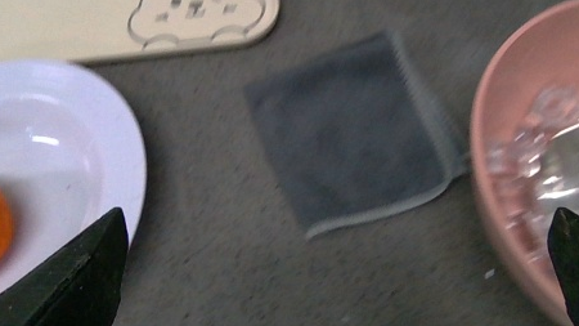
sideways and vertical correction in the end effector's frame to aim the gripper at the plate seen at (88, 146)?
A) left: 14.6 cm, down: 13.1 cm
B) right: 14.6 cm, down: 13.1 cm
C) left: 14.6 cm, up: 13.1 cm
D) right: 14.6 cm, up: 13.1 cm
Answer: A
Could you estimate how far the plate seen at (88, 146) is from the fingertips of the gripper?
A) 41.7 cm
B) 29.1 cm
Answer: B
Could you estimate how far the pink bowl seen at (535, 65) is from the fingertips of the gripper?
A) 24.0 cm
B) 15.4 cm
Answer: A
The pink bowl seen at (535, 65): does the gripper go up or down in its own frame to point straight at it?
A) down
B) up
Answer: A
